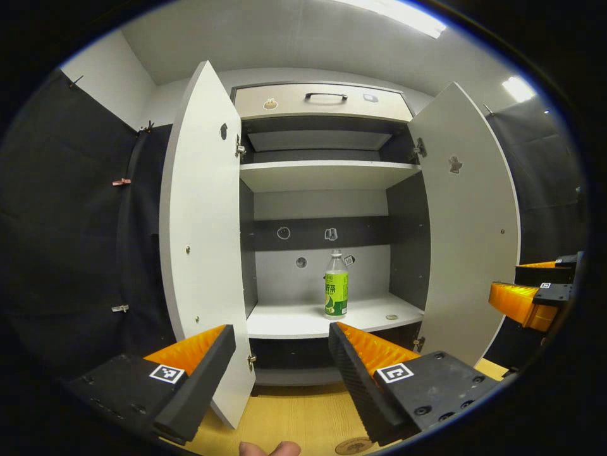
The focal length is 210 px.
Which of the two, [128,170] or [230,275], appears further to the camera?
[128,170]

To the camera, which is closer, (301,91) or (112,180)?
(301,91)

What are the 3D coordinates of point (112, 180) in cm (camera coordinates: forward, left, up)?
(62.6, 92.0, 27.4)

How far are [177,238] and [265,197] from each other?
0.54m

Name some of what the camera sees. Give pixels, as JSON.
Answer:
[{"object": "coaster", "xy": [351, 445]}]

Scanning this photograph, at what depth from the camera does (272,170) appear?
481 millimetres

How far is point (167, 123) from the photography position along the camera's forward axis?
86.5 cm

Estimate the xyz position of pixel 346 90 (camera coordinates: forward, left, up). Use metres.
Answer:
(0.454, -0.139, 0.452)

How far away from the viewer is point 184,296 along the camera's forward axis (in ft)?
0.59

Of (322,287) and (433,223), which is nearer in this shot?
(433,223)

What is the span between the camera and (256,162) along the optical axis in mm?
686

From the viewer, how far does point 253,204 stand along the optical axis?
2.297 ft

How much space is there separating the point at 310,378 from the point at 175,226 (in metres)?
0.58

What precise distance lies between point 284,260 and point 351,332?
0.58m

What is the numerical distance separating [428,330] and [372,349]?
0.47 meters

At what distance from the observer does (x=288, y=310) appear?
59.3cm

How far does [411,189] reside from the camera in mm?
542

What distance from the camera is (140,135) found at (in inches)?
30.89
